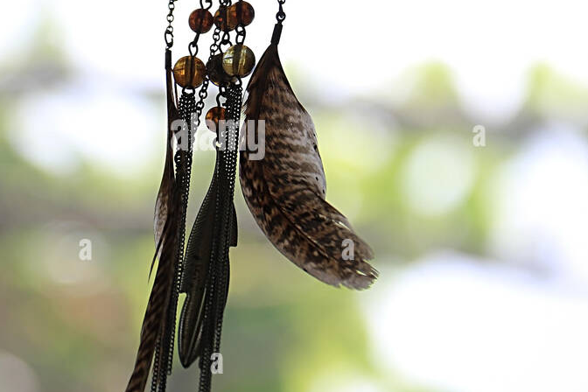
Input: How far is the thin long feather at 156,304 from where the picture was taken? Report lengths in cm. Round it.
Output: 36 cm
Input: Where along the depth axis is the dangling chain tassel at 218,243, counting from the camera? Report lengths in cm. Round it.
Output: 36 cm
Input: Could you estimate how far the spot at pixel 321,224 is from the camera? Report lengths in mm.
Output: 346 mm
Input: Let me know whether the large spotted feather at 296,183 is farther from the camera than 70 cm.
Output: no
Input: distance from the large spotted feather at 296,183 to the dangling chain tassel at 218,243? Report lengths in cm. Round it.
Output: 3 cm
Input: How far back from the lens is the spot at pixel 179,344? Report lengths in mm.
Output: 363 mm
